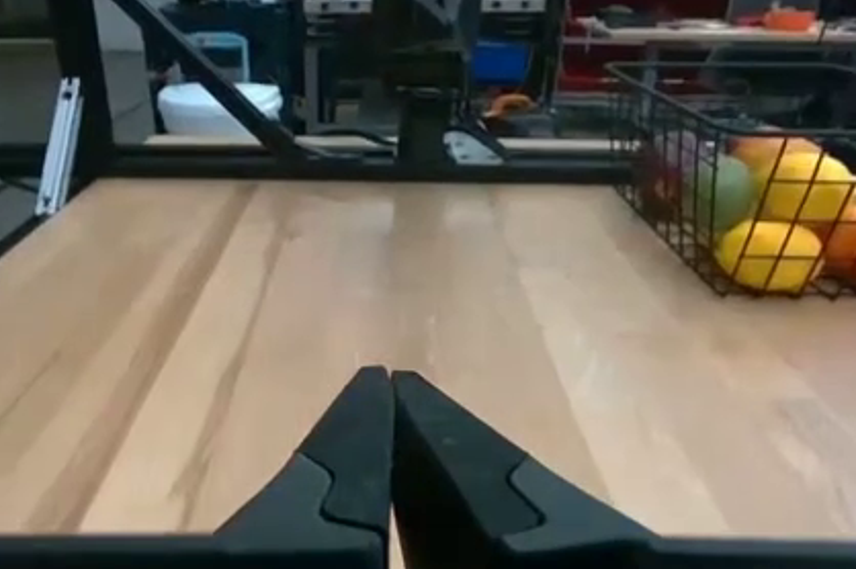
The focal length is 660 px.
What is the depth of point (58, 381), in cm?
38.5
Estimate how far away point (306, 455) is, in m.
0.074
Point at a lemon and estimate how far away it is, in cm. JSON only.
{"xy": [771, 250], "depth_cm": 45.5}
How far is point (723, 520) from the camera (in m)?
0.287
